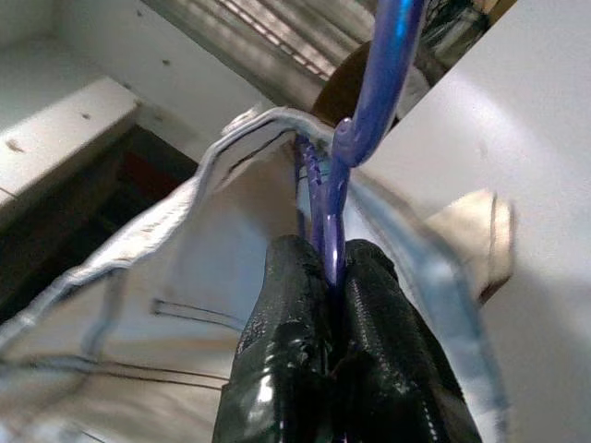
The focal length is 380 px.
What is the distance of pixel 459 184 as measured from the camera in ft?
1.217

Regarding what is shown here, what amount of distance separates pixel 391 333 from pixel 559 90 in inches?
14.07

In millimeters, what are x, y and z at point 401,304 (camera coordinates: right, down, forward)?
(19, 15, 68)

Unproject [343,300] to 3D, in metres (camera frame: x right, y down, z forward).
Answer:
(0.010, 0.016, 0.074)

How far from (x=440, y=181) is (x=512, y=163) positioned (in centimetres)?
9.9

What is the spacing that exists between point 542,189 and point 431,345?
0.258m

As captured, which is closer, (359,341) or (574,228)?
(359,341)

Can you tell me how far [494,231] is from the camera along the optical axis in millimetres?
280

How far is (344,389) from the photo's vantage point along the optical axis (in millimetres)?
61

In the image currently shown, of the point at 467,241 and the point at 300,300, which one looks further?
the point at 467,241

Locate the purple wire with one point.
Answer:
(382,65)

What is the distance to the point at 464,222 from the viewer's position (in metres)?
0.311

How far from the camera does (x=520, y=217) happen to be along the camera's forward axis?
0.878 ft

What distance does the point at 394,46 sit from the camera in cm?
5.8

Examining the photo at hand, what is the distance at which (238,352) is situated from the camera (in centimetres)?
6.3

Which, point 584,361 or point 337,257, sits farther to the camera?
point 584,361

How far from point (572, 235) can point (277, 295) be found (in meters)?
0.229

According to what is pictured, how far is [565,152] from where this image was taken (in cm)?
26.6
